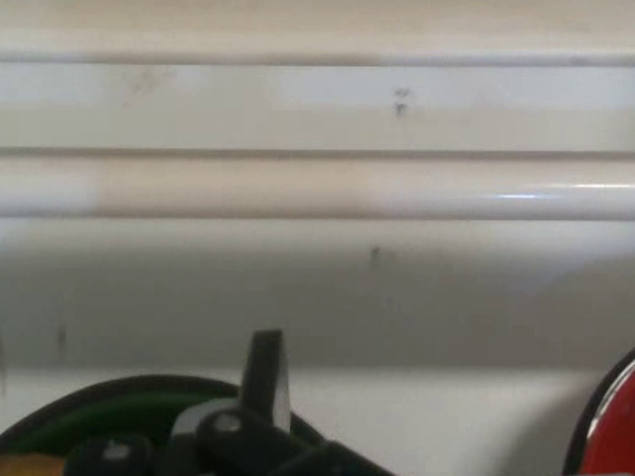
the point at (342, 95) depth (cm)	37.9
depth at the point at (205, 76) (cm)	38.1
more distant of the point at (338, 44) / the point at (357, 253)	point at (357, 253)
